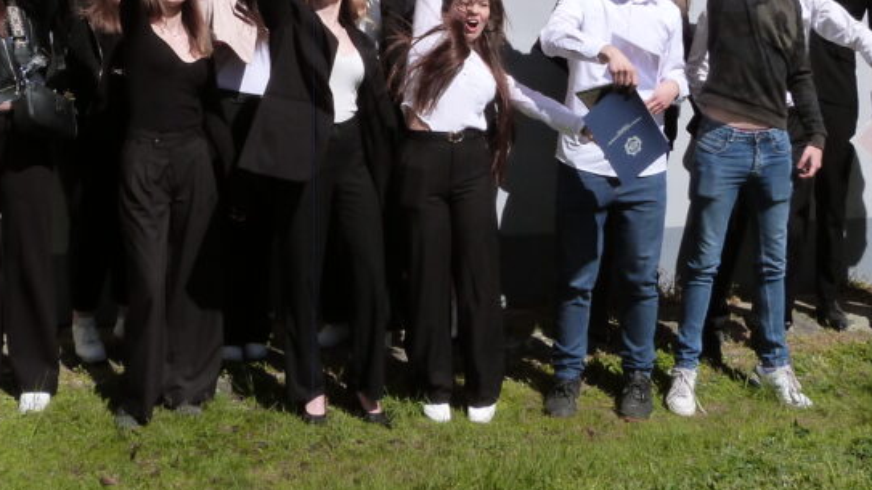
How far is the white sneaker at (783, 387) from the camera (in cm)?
569.1
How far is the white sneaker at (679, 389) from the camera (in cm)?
576.0
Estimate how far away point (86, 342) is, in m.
6.449
